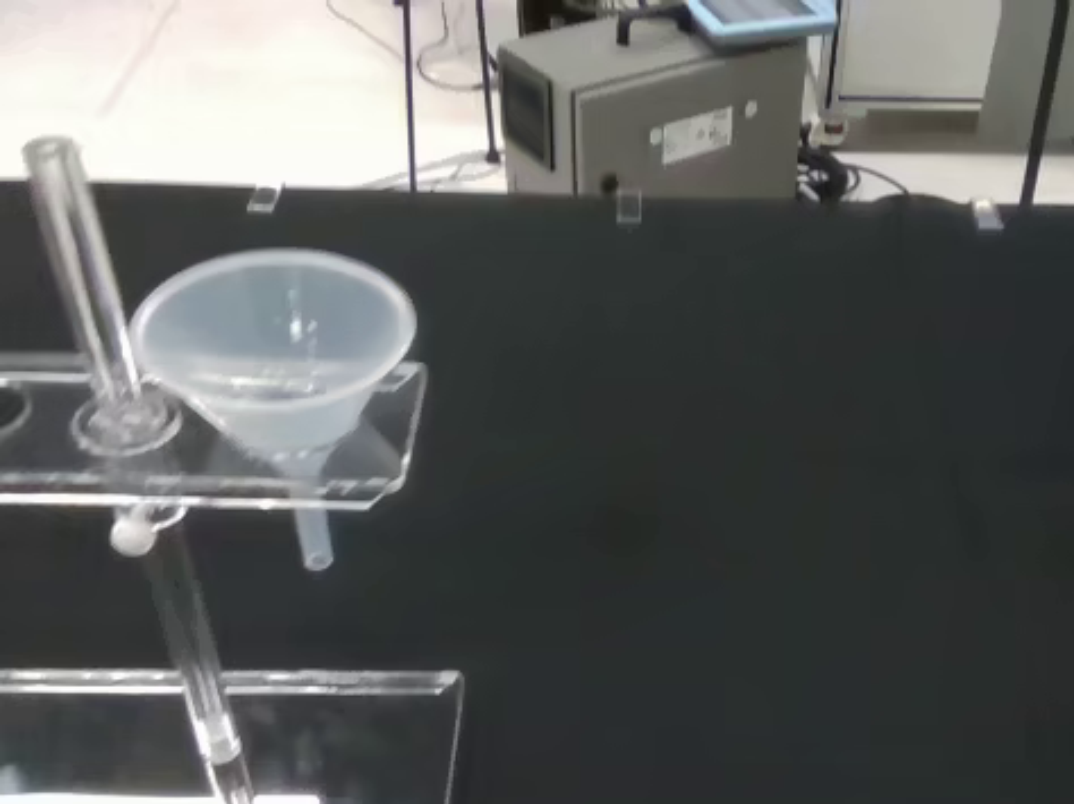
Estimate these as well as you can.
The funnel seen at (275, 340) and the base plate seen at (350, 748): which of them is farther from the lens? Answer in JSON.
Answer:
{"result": "base plate"}
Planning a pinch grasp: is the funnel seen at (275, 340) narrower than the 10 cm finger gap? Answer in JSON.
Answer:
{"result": true}
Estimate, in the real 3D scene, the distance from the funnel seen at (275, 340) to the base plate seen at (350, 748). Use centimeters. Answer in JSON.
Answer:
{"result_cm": 20.7}
